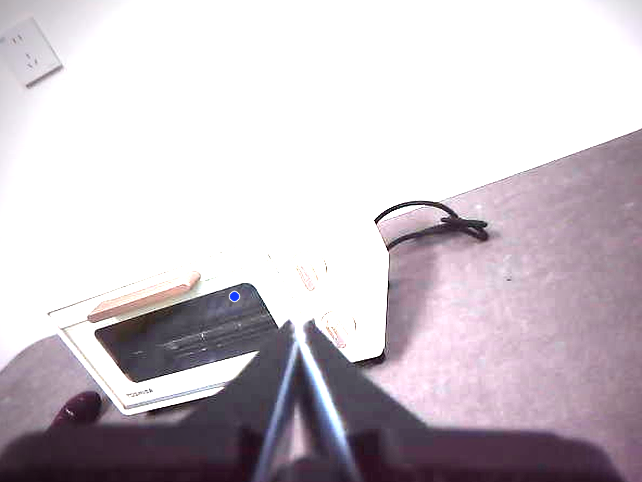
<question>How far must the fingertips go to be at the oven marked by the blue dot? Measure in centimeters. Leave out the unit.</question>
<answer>40.1</answer>
